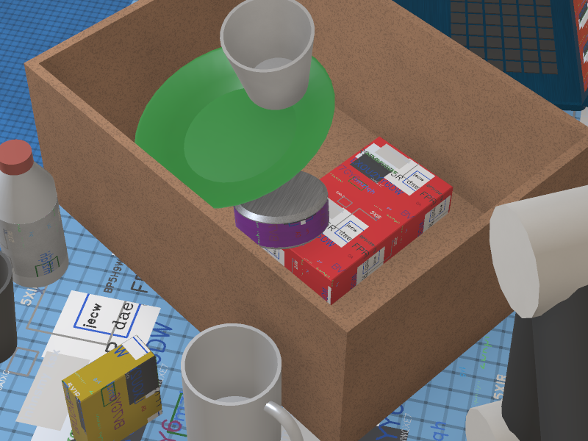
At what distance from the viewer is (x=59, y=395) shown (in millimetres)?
1105

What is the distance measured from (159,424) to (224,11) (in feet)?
1.390

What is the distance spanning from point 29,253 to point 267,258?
0.877 ft

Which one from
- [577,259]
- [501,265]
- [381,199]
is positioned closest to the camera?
[577,259]

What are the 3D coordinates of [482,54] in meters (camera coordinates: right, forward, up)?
(0.201, 1.386, 0.177)

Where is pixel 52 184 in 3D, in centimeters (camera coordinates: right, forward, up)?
(-21.0, 112.6, 3.2)

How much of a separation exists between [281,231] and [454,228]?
0.195m

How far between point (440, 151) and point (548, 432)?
0.537 m

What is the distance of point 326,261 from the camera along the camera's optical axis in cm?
115.6

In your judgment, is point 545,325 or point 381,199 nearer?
point 545,325

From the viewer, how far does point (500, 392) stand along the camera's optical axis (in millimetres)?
1113

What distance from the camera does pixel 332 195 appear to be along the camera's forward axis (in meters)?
1.210

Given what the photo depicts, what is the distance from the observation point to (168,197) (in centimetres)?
105.2

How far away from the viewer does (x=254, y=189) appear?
3.744 ft

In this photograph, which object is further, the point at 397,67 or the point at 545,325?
the point at 397,67

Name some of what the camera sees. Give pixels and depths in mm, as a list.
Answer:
- plate (232, 131): 1203 mm
- can (286, 214): 1126 mm

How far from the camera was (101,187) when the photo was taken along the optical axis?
3.764ft

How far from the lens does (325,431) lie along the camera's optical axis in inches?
41.76
